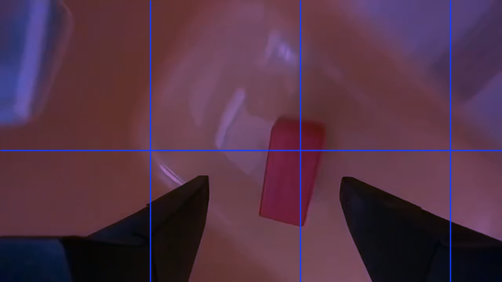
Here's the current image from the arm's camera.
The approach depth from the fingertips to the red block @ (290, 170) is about 4 centimeters.
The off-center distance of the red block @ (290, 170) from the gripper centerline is 1 centimeter to the right.
